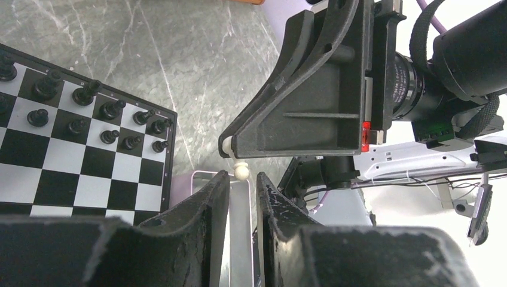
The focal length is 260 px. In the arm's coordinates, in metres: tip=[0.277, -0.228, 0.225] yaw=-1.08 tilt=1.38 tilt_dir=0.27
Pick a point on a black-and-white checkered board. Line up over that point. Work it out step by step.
Black-and-white checkered board: at (71, 176)
Where the gripper would land: (102, 207)
Gap right in the image ≈ -0.036 m
Gap up in the image ≈ 0.025 m
Image right, in the arm's axes = (cos(yaw), sin(yaw)) = (cos(-1.08), sin(-1.08)) = (0.471, -0.882)
Image up, in the arm's axes = (-sin(yaw), cos(yaw)) = (0.882, 0.471)
Move = gap right * image right + gap up * image up = -0.036 * (0.471, -0.882) + 0.025 * (0.882, 0.471) = (0.005, 0.044) m
New position = tip + move = (0.277, -0.228) + (0.005, 0.044) = (0.282, -0.184) m
Distance to move = sqrt(0.005^2 + 0.044^2) = 0.044 m
Lined up already (within 0.02 m)? 0.044 >= 0.02, so no
